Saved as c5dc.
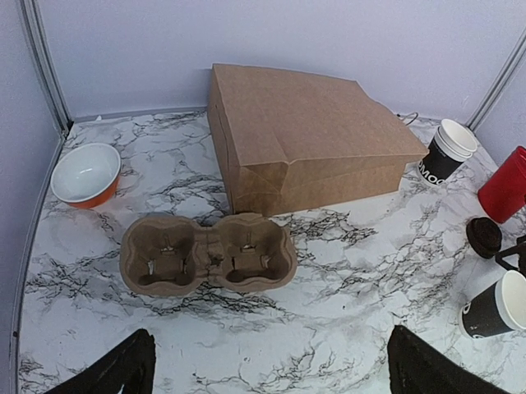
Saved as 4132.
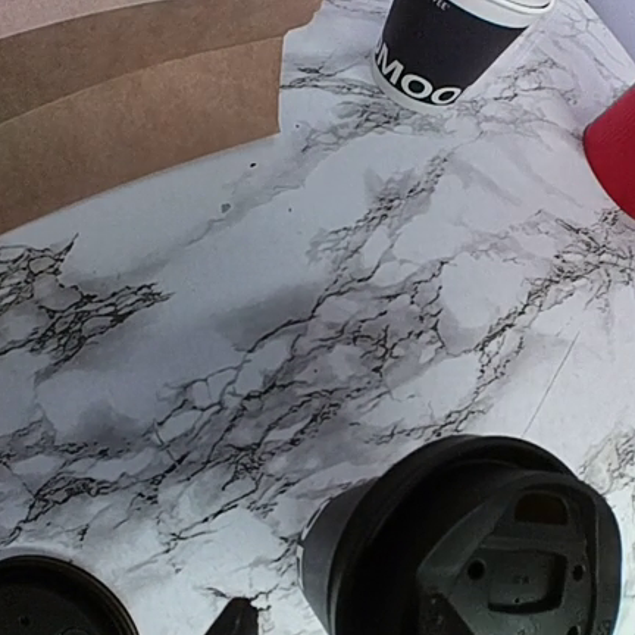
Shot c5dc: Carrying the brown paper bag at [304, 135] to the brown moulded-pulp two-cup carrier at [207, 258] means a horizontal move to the left in the frame.
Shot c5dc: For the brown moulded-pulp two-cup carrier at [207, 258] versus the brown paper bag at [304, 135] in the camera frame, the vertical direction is down.
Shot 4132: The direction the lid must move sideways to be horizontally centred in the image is right.
